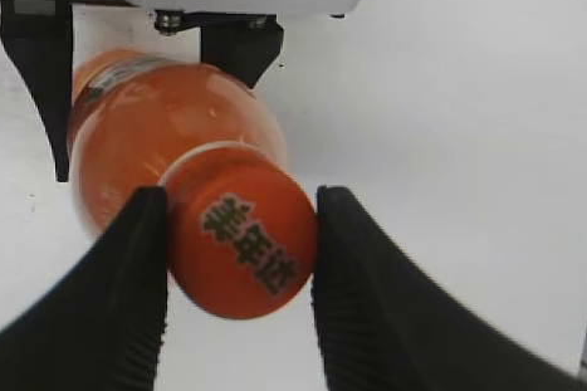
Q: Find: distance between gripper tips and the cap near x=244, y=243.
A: roughly 1.2 centimeters
